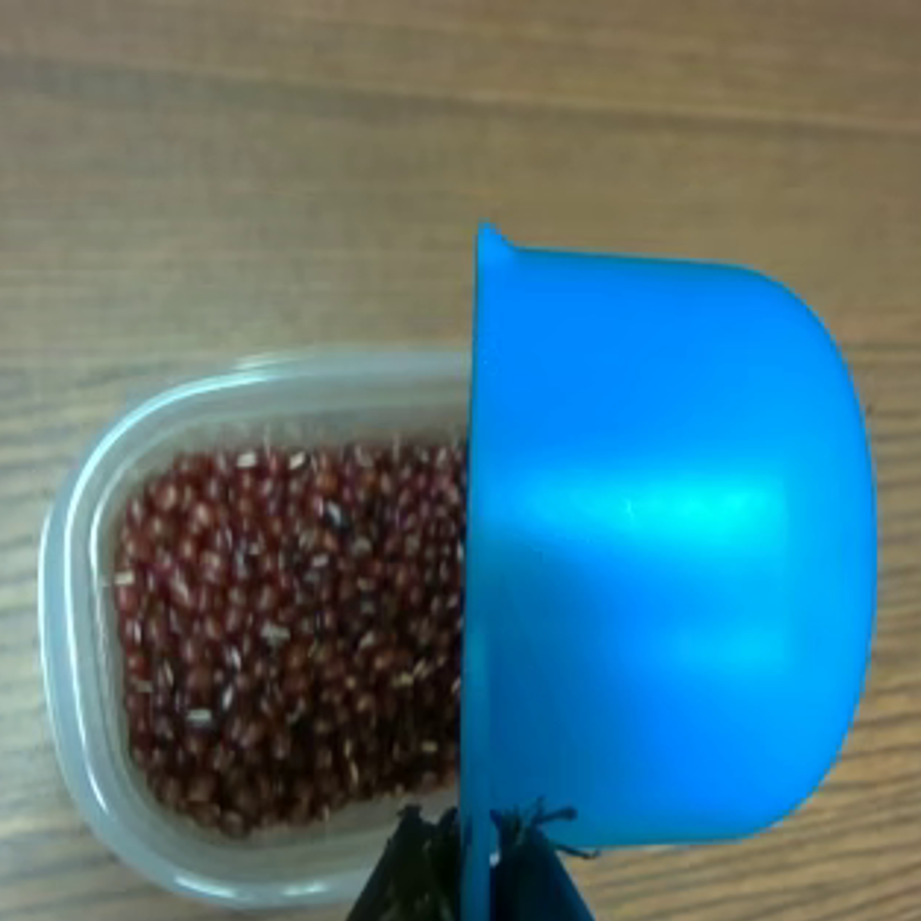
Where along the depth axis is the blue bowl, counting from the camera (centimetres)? About 9.5 cm
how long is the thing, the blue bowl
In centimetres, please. About 6.5 cm
